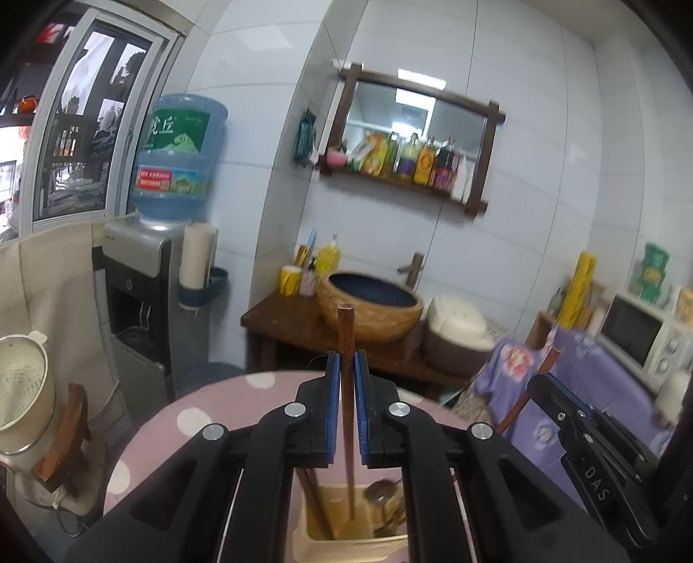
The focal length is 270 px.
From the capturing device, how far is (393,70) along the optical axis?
0.901 m

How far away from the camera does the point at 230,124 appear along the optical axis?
0.703 m

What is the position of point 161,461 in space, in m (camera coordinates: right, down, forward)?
(-0.297, 0.272, 0.279)

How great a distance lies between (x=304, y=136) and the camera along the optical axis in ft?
2.612

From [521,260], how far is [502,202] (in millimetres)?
295

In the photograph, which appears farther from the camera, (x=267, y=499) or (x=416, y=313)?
(x=416, y=313)

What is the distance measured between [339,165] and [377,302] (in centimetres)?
57.9

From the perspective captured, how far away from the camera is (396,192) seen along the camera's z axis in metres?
1.080

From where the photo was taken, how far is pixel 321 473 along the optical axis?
0.372 metres

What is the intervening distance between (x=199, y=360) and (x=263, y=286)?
0.397 meters

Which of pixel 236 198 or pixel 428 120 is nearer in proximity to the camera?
pixel 236 198

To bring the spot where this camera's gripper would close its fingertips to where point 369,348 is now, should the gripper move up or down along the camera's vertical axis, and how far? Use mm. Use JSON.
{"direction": "down", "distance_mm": 148}

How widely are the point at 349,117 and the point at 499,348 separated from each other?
113.8 centimetres

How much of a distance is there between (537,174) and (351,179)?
909mm

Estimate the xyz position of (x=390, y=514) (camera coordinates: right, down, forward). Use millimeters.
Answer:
(52, 268, 230)

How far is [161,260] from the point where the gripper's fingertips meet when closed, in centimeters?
66.6

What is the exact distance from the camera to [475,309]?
85.6cm

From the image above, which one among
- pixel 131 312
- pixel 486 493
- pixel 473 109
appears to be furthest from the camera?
pixel 473 109

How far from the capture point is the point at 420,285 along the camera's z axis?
46.52 inches

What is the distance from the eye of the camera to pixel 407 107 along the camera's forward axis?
0.964m

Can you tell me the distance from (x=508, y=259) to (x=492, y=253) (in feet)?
0.303

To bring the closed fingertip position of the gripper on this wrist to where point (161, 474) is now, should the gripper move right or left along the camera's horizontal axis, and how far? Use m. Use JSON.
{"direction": "left", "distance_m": 0.049}

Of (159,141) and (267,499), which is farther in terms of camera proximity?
(159,141)

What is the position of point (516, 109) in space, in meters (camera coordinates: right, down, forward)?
(0.810, -0.868, 0.856)

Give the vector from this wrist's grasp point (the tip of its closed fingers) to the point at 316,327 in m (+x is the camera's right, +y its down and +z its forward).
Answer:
(-0.101, 0.089, 0.746)

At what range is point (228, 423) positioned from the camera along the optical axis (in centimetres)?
41.4

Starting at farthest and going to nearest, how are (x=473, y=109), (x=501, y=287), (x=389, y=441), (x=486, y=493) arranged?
(x=501, y=287) → (x=473, y=109) → (x=389, y=441) → (x=486, y=493)
